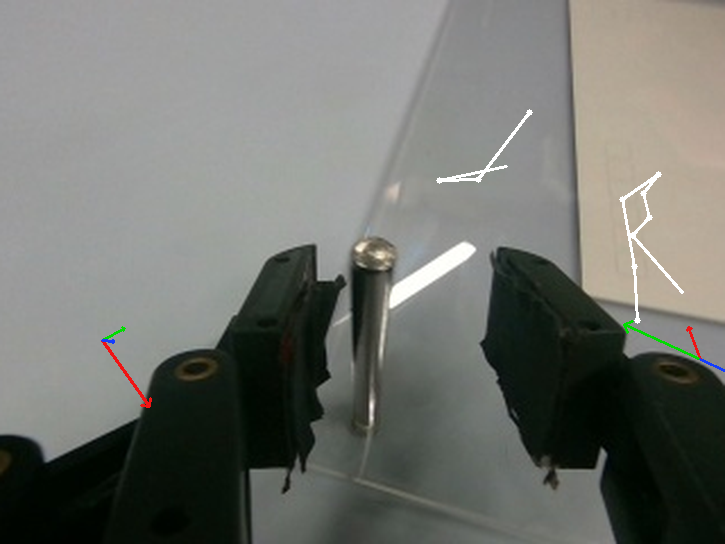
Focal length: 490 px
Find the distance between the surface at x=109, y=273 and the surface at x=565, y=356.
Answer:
That's roughly 12.9 centimeters.
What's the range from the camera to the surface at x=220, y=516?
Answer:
I'd estimate 4.7 centimeters.
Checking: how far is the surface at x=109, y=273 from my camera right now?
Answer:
Somewhere near 14.5 centimeters.
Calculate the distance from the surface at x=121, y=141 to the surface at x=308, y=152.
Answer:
Close to 6.9 centimeters.
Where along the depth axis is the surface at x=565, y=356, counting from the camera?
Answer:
About 7.2 centimeters from the camera.
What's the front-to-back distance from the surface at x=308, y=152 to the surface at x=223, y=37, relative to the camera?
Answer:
4.2 centimeters.
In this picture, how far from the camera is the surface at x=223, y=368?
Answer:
Depth: 6.9 centimeters.
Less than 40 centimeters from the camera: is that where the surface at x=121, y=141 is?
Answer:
yes
